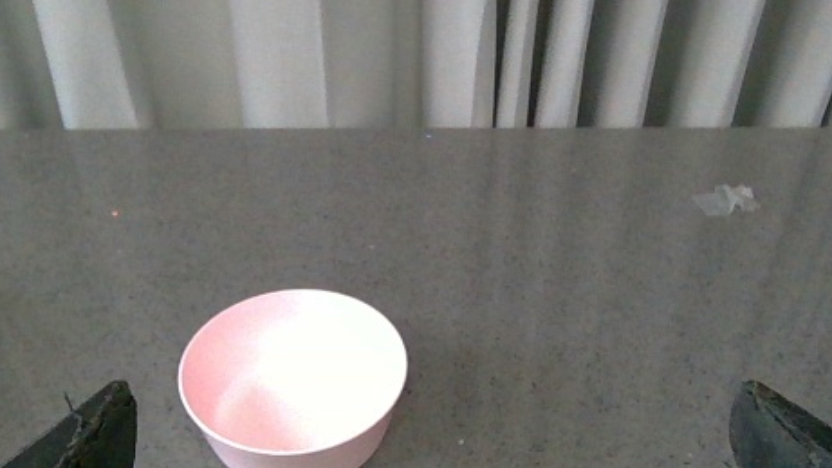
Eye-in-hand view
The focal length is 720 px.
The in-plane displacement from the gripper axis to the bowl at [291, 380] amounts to 6 cm left and 22 cm down.
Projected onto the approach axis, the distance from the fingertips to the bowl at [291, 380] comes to 26 cm.
